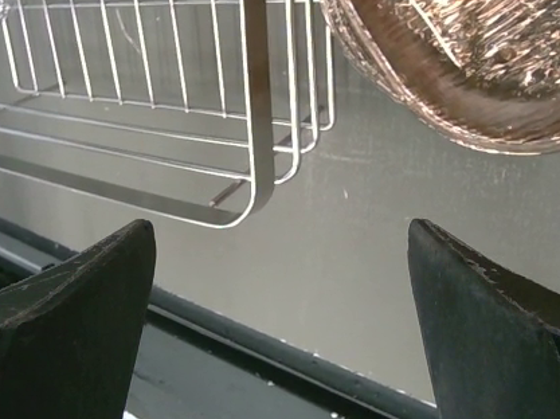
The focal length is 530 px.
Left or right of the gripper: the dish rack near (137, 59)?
left
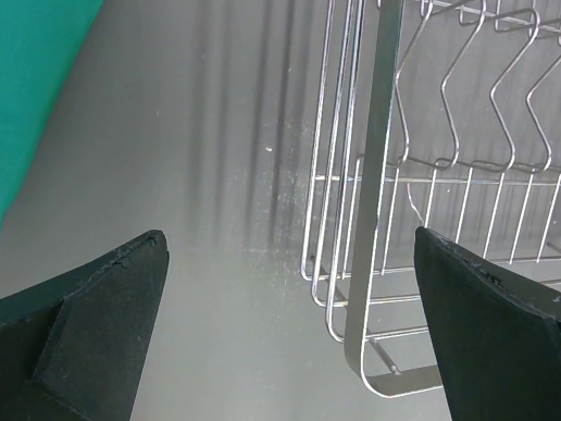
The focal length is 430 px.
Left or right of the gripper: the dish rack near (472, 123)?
right
